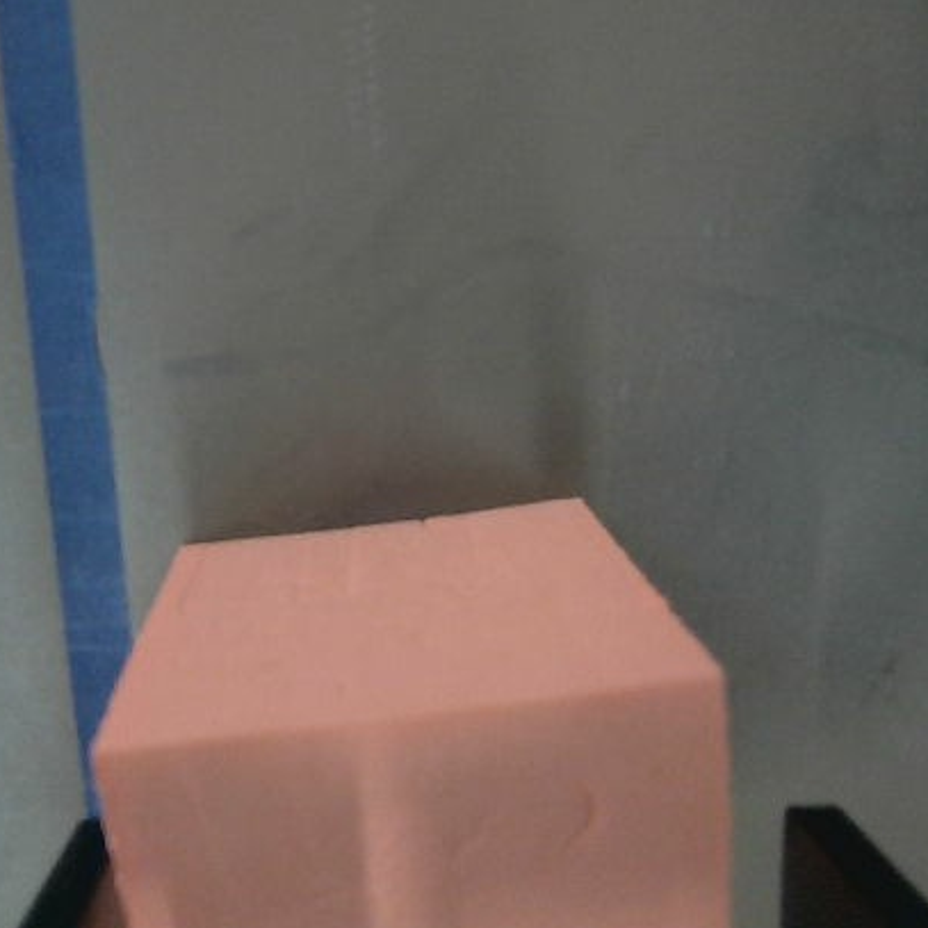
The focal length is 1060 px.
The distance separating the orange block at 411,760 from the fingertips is 2.6 in.
